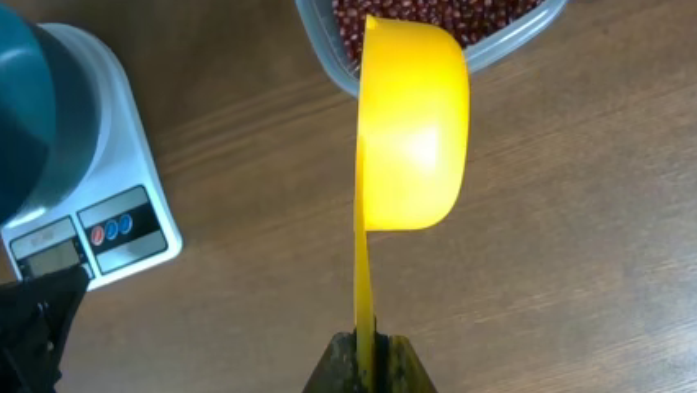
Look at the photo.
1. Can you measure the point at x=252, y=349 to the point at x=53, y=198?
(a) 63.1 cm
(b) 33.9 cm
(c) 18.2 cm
c
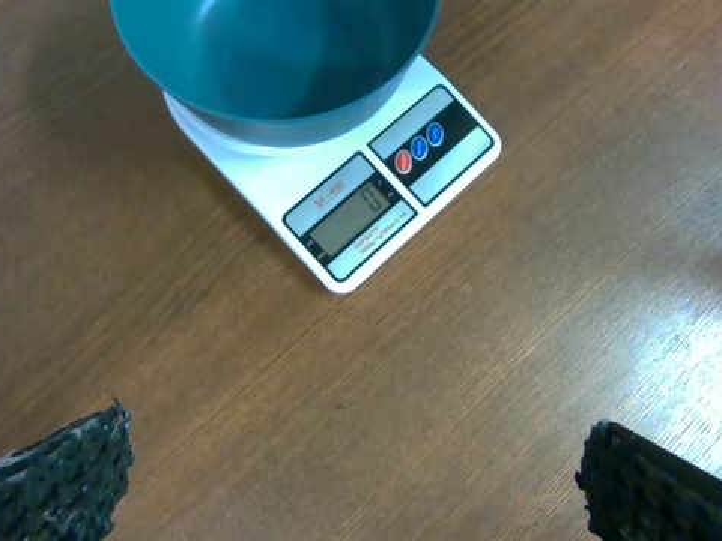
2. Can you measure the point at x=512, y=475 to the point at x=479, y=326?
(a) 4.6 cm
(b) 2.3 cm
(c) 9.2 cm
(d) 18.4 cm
c
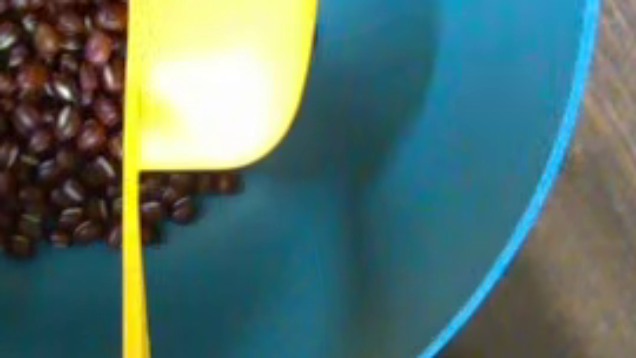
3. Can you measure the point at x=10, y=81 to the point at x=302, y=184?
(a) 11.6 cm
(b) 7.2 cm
b
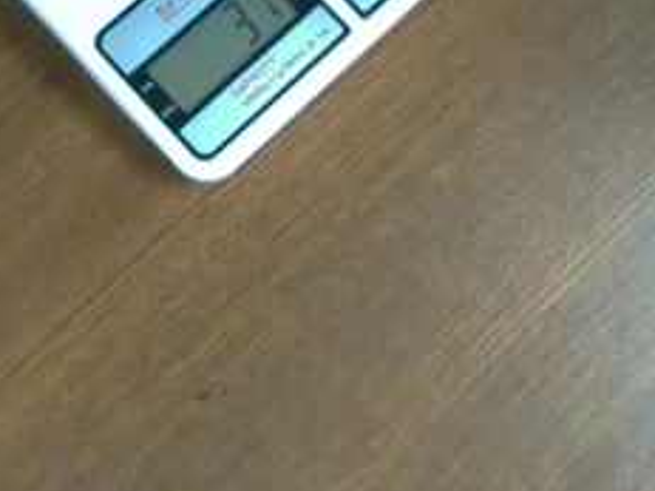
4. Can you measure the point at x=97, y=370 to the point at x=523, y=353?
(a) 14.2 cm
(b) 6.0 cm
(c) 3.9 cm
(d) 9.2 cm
a
